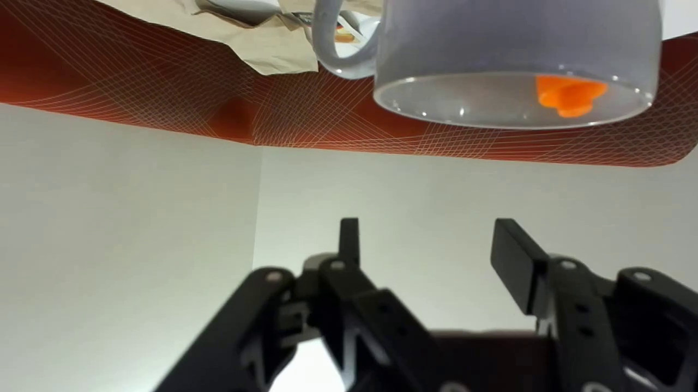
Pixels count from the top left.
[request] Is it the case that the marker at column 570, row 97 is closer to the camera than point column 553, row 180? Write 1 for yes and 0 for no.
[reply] 1
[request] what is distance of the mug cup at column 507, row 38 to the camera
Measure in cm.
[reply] It's about 11.2cm away.
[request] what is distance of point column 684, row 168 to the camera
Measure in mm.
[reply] Somewhere near 1046mm.
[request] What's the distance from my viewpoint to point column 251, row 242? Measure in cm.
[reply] It's 181.1cm away.
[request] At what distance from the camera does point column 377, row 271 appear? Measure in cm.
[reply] Estimated at 152.9cm.
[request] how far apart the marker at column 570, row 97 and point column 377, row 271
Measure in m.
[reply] Around 1.434m, point to point.
